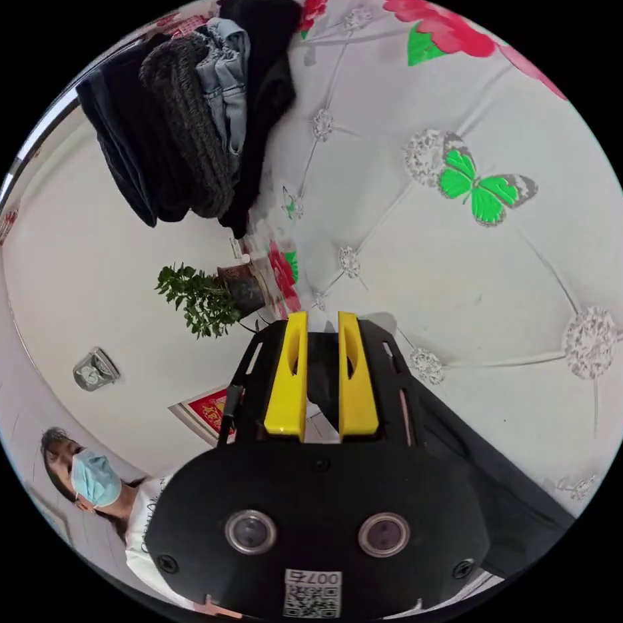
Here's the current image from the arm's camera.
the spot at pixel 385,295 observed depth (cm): 30.1
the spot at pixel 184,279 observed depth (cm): 110.4
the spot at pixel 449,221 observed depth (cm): 15.7
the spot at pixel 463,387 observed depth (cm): 20.4
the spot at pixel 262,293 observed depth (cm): 130.9
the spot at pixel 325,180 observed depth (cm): 31.0
